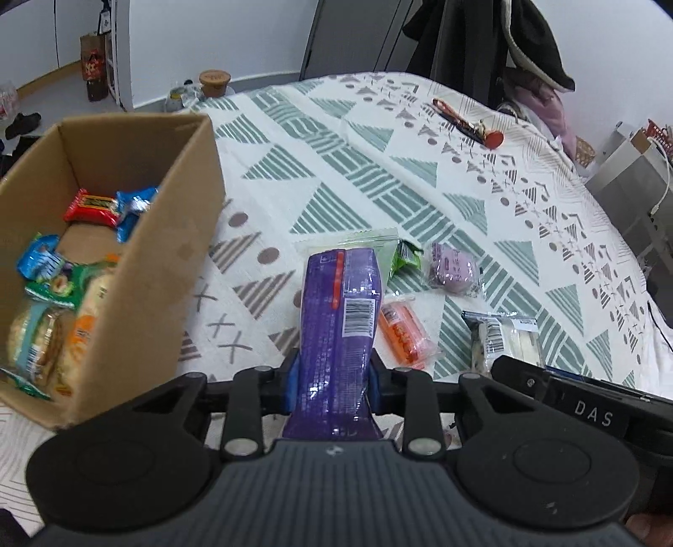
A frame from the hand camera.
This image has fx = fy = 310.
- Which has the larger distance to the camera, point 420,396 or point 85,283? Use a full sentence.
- Seen from the camera, of point 420,396 and point 85,283 the further one is point 85,283.
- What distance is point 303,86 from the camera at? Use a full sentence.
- Relative to the camera, point 303,86 sits at a depth of 0.438 m.
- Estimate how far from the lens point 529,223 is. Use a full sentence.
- The camera is separated from point 529,223 by 0.374 m.
